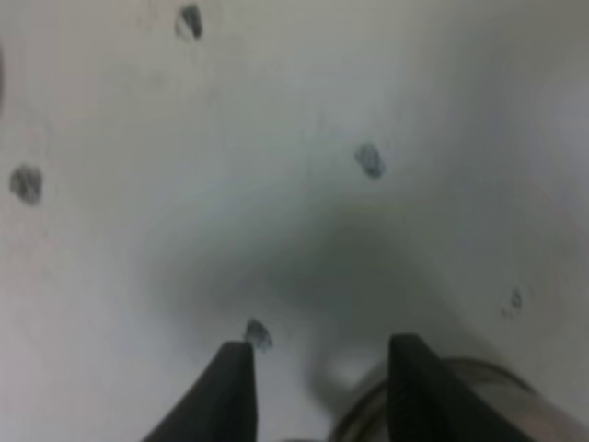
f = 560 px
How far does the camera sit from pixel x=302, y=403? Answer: ~8 inches.
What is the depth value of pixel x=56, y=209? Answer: ~7 inches.
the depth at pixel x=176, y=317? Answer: ~7 inches.
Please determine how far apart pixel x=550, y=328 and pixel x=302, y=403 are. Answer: ~4 inches.
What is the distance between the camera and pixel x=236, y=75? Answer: ~7 inches.
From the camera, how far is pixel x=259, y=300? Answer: ~7 inches.
